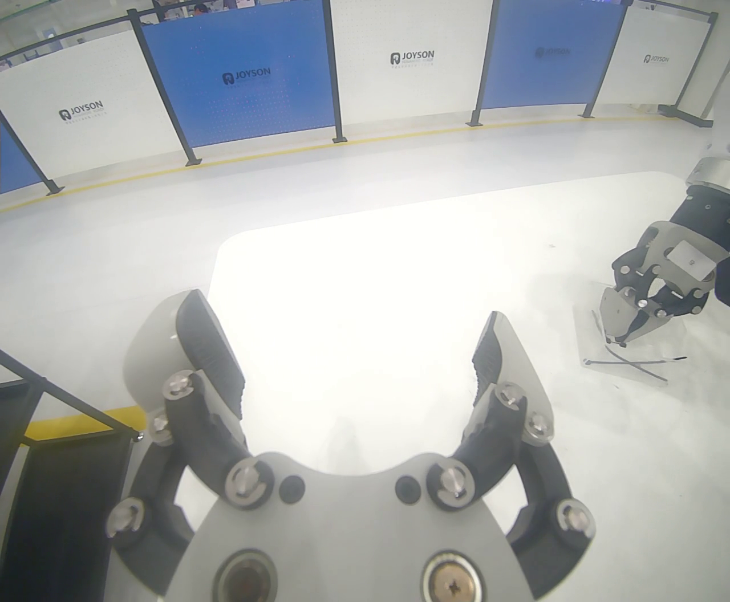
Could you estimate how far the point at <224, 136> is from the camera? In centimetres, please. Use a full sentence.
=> In camera coordinates, the point at <224, 136> has a depth of 261 cm.
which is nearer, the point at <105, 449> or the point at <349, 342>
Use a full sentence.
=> Of the point at <105, 449> and the point at <349, 342>, the one in front from the camera's view is the point at <349, 342>.
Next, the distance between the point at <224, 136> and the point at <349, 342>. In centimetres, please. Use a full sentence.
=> The straight-line distance between the point at <224, 136> and the point at <349, 342> is 310 cm.
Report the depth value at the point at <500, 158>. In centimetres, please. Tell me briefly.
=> The depth of the point at <500, 158> is 232 cm.
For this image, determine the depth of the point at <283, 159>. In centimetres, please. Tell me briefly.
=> The point at <283, 159> sits 265 cm from the camera.
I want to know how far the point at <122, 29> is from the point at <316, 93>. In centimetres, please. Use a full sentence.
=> A string stretched from the point at <122, 29> to the point at <316, 93> would measure 162 cm.
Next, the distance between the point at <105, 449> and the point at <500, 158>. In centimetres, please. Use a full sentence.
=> The distance separating the point at <105, 449> and the point at <500, 158> is roughly 319 cm.
